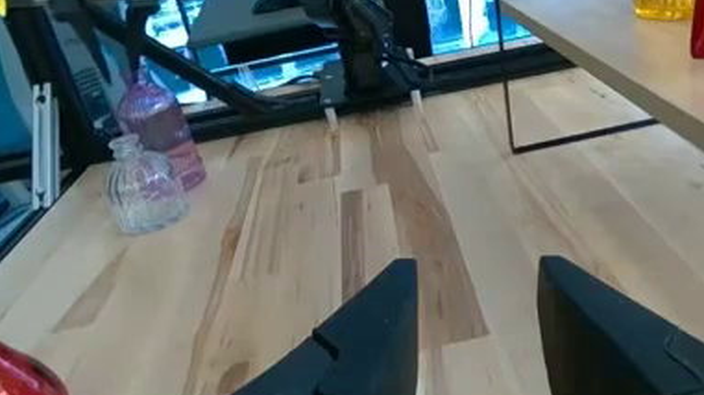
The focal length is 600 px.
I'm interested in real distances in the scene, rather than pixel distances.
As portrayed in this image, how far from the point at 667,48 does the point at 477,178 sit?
25.2 centimetres

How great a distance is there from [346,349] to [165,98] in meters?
0.587

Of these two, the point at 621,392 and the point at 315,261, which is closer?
the point at 621,392

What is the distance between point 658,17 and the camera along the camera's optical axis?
0.337m

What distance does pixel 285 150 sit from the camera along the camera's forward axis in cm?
68.9

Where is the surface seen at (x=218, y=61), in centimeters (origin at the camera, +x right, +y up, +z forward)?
(-23.2, 24.3, 109.6)

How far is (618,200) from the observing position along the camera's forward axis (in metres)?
0.441

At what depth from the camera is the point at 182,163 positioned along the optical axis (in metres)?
0.644

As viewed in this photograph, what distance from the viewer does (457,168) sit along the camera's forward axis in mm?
551

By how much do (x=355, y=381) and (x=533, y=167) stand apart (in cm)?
48.8

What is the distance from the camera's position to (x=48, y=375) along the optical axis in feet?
1.181

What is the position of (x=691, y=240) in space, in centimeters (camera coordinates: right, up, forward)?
(22.8, -2.9, 37.7)

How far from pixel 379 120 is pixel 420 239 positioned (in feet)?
0.925

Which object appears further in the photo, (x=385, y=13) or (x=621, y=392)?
(x=385, y=13)

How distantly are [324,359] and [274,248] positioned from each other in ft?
1.419

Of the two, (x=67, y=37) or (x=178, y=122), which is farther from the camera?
(x=67, y=37)

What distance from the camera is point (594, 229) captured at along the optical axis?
16.40 inches

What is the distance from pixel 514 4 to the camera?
0.446 meters

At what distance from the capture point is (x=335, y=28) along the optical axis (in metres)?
0.718

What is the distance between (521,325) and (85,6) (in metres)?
0.476

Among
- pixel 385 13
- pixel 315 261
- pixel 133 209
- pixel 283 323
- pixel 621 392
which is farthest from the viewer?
pixel 385 13

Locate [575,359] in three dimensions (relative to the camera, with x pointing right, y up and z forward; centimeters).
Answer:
(3.2, -2.3, 8.3)

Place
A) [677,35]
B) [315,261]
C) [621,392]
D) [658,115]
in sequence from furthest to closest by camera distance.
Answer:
1. [315,261]
2. [677,35]
3. [658,115]
4. [621,392]
